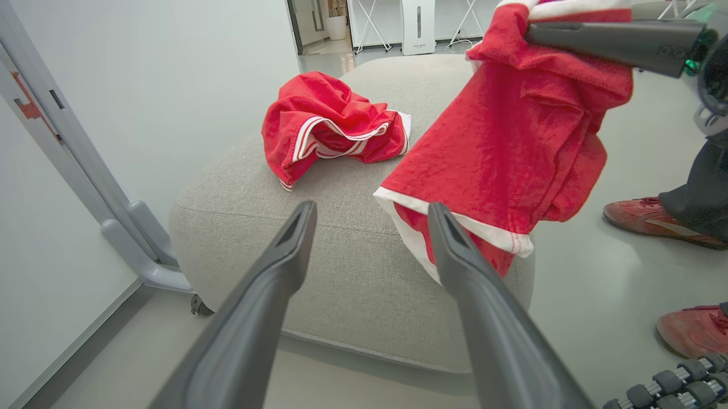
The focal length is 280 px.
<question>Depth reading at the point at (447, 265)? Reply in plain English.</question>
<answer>Roughly 0.084 meters.</answer>
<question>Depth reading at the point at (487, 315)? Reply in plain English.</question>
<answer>Roughly 0.064 meters.</answer>
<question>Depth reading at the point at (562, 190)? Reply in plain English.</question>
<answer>Roughly 0.180 meters.</answer>
